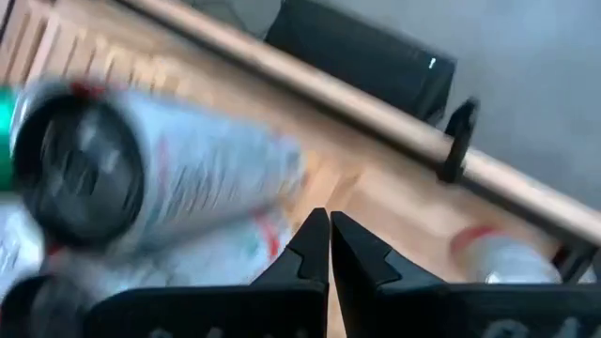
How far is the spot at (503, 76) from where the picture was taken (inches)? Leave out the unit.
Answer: 40.6
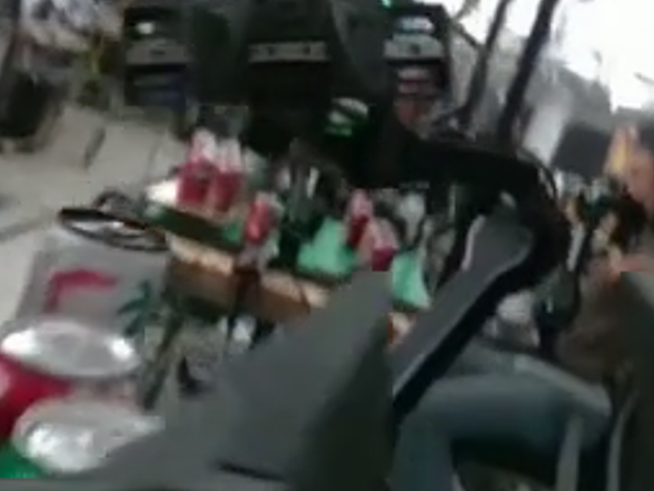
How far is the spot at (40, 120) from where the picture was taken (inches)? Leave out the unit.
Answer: 218.1
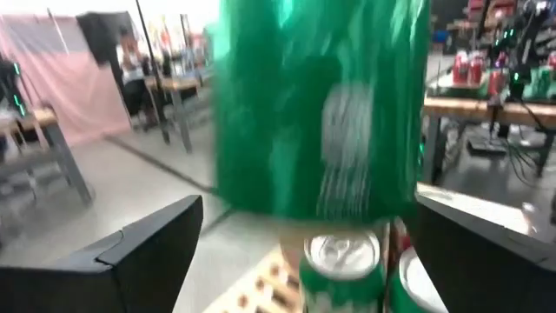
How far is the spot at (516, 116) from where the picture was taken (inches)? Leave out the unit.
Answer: 49.1
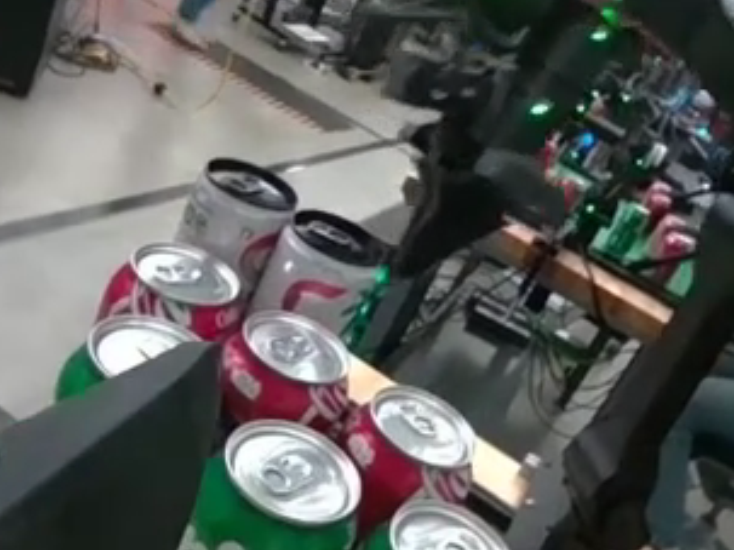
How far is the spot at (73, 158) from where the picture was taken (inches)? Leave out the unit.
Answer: 120.7
